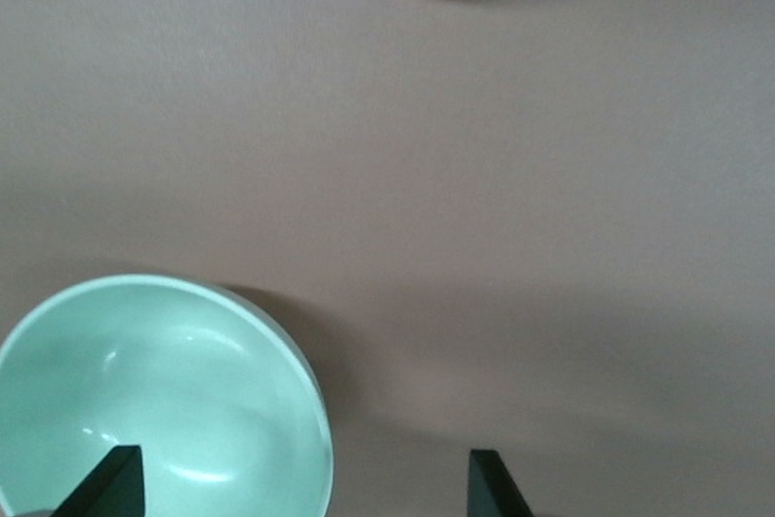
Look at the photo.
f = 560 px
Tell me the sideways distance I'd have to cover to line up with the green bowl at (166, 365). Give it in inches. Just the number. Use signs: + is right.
-2.7
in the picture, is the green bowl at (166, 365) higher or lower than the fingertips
higher
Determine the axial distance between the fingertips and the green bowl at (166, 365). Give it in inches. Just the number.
3.4
